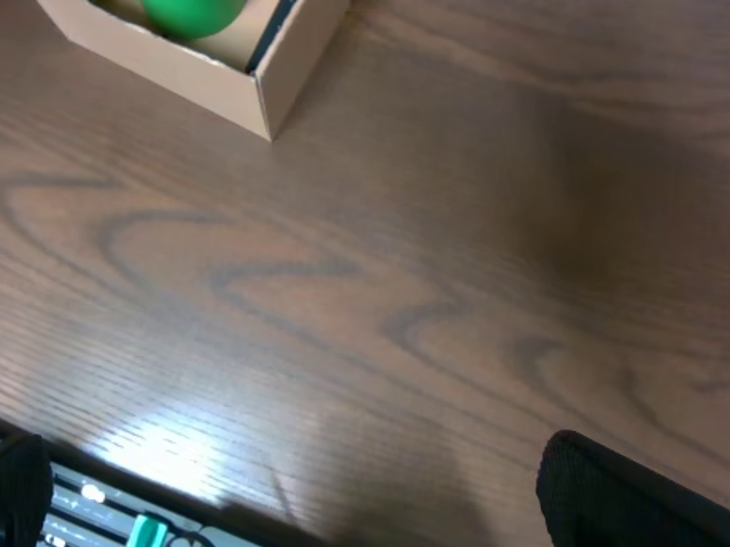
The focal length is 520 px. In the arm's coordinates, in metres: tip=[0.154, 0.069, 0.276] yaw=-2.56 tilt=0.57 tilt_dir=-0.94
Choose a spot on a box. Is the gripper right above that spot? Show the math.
Box: pixel (252, 97)
Going straight down, the gripper lands at: (305, 387)
Offset right in the picture ≈ -0.034 m
Offset up in the picture ≈ 0.190 m
Picture right, in the arm's axes = (cos(yaw), sin(yaw)) = (cos(-2.56), sin(-2.56)) = (-0.836, -0.549)
Picture up, in the arm's axes = (-sin(yaw), cos(yaw)) = (0.549, -0.836)
Move = offset right × picture right + offset up × picture up = -0.034 × (-0.836, -0.549) + 0.190 × (0.549, -0.836) = (0.133, -0.140) m
New position = tip + move = (0.154, 0.069) + (0.133, -0.140) = (0.287, -0.071) m
Length of the move = √(0.133² + (-0.140)²) = 0.193 m
Lined up (within 0.02 m)? 0.193 ≥ 0.02, so no
